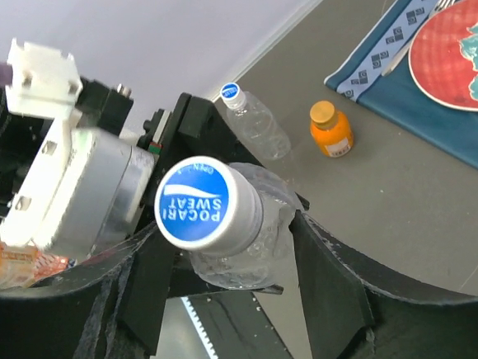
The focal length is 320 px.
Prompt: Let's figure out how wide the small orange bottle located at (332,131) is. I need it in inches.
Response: 2.5 in

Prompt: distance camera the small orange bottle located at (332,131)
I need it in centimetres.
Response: 51.8 cm

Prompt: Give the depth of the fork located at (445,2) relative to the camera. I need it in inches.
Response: 22.9 in

